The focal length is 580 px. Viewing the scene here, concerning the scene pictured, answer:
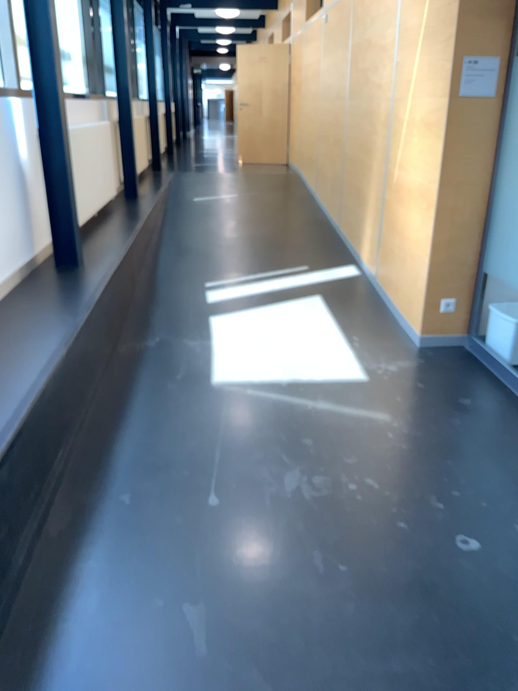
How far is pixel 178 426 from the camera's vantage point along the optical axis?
2930 mm

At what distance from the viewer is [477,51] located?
3311mm

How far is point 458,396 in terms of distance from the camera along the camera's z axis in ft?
10.7

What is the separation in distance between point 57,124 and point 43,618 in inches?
114

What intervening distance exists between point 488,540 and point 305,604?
779 mm

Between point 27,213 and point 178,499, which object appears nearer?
point 178,499

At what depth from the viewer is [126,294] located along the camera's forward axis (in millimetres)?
4363

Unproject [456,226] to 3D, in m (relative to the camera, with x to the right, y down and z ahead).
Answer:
(1.24, -0.70, 3.65)

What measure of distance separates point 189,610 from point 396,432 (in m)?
1.44

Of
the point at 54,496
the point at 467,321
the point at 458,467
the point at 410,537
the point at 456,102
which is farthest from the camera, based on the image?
the point at 467,321

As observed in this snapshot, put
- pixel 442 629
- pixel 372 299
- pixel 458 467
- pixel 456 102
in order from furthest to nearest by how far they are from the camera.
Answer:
pixel 372 299, pixel 456 102, pixel 458 467, pixel 442 629

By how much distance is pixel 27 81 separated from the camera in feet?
11.7

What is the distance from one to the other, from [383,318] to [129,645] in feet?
10.4

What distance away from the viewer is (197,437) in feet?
9.31

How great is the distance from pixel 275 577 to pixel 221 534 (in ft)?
0.97

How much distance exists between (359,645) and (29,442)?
1.27 metres

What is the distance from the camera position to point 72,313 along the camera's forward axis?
3.09 meters

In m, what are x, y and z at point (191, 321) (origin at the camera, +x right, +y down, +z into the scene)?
(-0.48, -0.12, 4.25)

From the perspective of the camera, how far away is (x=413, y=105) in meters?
4.07

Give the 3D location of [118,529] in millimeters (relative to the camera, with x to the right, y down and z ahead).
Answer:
(-532, 730, 2225)

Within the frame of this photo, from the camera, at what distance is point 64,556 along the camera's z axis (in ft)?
6.86

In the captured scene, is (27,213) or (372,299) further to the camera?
(372,299)

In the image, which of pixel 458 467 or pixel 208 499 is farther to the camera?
pixel 458 467
